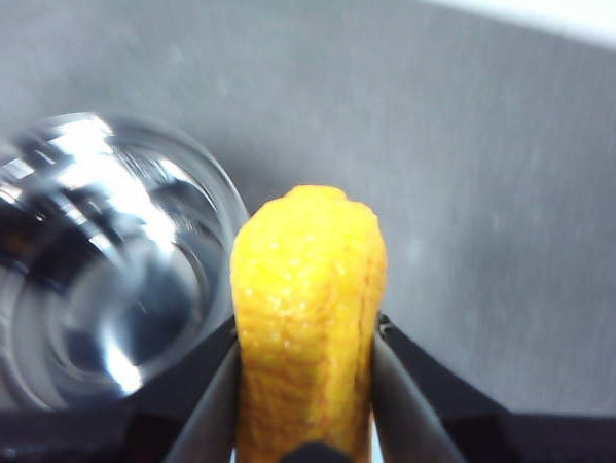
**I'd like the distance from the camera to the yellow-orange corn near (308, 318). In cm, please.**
About 9.4 cm

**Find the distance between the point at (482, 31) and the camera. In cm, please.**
About 54.4 cm

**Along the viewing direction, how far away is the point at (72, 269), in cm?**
About 39.9 cm

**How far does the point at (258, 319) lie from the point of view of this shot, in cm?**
About 9.8 cm

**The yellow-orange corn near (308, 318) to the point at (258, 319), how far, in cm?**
About 1.1 cm

